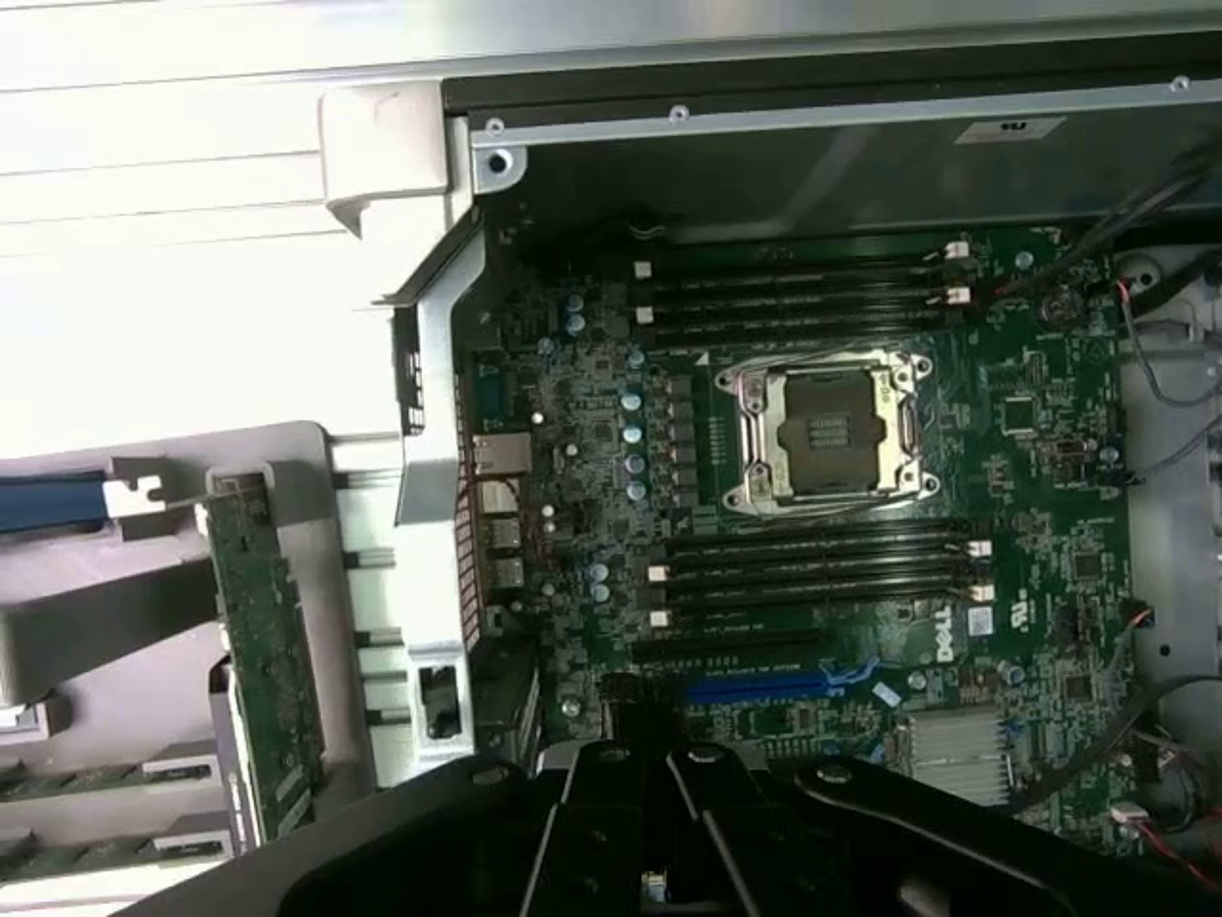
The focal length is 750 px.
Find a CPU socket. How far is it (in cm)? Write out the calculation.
Location: (829, 430)
Endpoints: (740, 437), (919, 428)
Apparent size = √((919 − 740)² + (437 − 428)²) = 179 px
Physical size ≈ 8.5 cm
Distance from the camera = focal length × physical size ÷ apparent size = 750 × 8.5 ÷ 179 = 35.6 cm
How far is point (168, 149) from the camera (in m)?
0.367
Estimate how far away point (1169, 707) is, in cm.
37.0
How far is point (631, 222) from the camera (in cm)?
31.7
